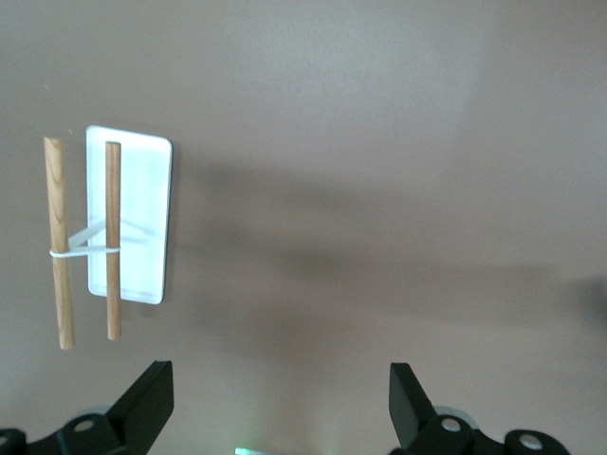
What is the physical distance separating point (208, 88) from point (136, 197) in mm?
171

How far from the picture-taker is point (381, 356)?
0.571 metres

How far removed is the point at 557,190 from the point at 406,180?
205mm

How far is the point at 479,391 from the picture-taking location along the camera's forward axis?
0.592 m

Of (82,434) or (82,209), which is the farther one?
(82,209)

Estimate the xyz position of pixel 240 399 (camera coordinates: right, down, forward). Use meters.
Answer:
(-0.108, 0.274, 0.596)

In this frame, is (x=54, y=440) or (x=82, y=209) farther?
(x=82, y=209)

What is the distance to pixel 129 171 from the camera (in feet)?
1.556

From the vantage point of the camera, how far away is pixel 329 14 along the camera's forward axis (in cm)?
42.5

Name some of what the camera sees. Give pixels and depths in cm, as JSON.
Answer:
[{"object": "rack", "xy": [128, 223], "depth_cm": 49.6}]

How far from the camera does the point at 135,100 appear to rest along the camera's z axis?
45.3 cm

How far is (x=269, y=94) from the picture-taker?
45.2 cm

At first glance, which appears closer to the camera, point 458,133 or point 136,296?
point 458,133

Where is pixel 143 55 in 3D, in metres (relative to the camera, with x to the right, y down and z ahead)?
(-0.195, -0.212, 0.438)

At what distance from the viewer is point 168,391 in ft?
0.483

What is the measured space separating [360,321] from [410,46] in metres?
0.376

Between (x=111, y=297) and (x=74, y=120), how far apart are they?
22.9 centimetres

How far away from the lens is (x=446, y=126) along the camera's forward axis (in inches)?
18.27
